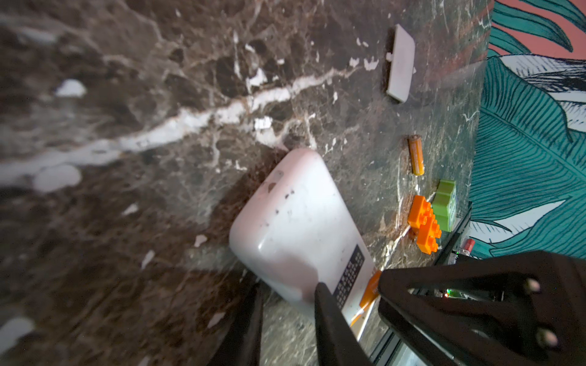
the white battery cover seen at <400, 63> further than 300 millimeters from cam No
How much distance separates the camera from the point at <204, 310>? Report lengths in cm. That's 8.0 centimeters.
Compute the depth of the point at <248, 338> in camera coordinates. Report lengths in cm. 6.5 centimeters or so.
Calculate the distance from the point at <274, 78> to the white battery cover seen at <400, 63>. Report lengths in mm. roughly 127 millimeters
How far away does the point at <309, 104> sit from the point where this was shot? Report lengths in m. Maybe 0.106 meters.
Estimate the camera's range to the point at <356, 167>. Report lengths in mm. Maybe 145 millimeters.
